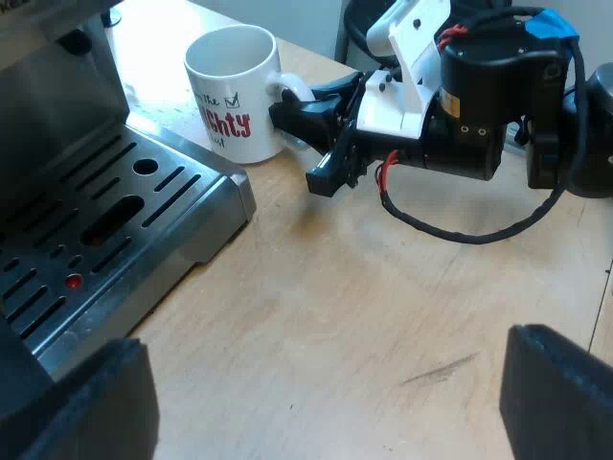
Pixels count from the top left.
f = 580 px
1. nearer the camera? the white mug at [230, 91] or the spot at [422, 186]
the white mug at [230, 91]
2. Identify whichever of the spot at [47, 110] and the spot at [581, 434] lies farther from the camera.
the spot at [47, 110]
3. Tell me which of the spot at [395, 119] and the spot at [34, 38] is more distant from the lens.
the spot at [395, 119]
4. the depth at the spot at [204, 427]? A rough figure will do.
0.38 m
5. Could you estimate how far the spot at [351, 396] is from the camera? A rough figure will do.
0.41 m
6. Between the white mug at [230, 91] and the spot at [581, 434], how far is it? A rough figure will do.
0.42 m
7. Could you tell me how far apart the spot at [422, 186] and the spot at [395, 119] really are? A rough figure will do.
0.16 m
